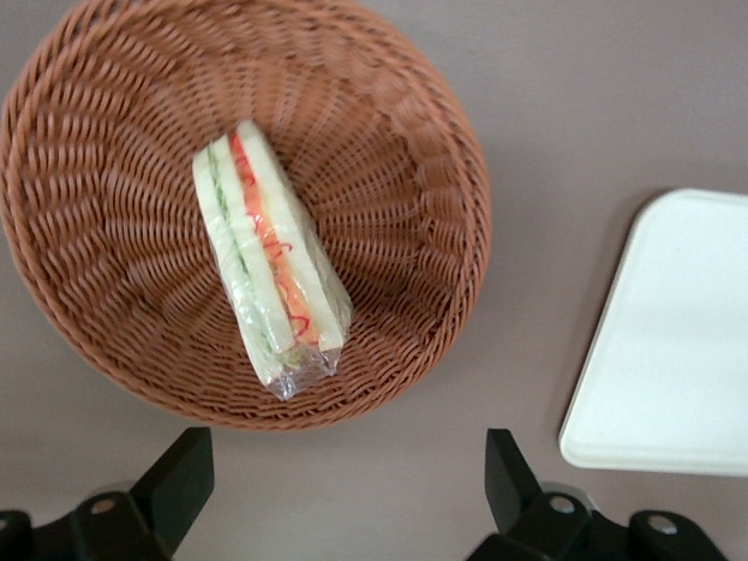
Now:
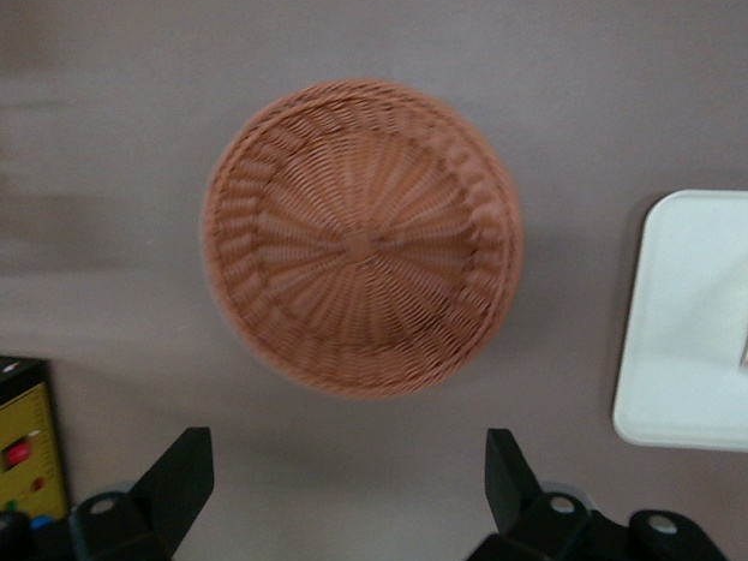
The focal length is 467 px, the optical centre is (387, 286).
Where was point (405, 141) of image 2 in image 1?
[334, 81]
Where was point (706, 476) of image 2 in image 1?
[642, 492]
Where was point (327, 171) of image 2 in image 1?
[214, 113]
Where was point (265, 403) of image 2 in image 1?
[129, 424]
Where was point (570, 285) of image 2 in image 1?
[535, 292]
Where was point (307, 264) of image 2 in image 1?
[185, 249]
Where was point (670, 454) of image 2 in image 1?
[611, 473]
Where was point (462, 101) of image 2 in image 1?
[423, 29]
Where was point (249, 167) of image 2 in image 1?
[77, 95]
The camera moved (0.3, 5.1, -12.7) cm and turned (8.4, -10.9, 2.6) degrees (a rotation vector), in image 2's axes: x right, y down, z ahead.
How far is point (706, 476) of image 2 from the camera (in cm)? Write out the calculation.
Match in image 1: (642, 492)
Lens distortion: small
With the camera's turn undone = (642, 492) rotated by (-8.4, 10.9, -2.6) degrees = (817, 602)
Shift in y = 602 - 476 = 126 px
Pixels from centre = 602 - 286 = 316 px
Depth = (focal length * move down - pixels from centre * move ahead) / shift = (467 * 5.1 - 316 * (-12.7)) / 126 = (2381.7 - (-4013.2)) / 126 = 6394.9 / 126 = 50.8 cm
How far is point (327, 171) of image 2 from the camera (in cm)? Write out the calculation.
Match in image 1: (214, 113)
Lens distortion: small
With the camera's turn undone = (214, 113) rotated by (-8.4, 10.9, -2.6) degrees = (309, 199)
Shift in y = 199 - 171 = 28 px
Pixels from centre = 199 - 286 = -87 px
Depth = (focal length * move down - pixels from centre * move ahead) / shift = (467 * 5.1 - (-87) * (-12.7)) / 28 = (2381.7 - 1104.9) / 28 = 1276.8 / 28 = 45.6 cm
